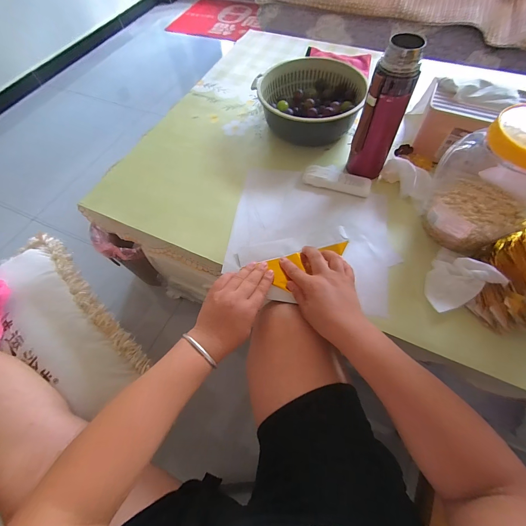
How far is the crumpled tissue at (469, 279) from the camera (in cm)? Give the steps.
Opposite edges: (425, 280), (508, 280)
Real size ≈ 12.2 cm
Apparent size = 508 − 425 = 83 px
Focal length ≈ 280 px
Depth = focal length × real size / apparent size = 280 × 12.2 / 83 = 41.2 cm
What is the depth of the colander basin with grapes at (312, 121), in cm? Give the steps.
Opposite edges: (251, 87), (368, 87)
Real size ≈ 25.5 cm
Apparent size = 368 − 251 = 117 px
Depth = focal length × real size / apparent size = 280 × 25.5 / 117 = 61.0 cm
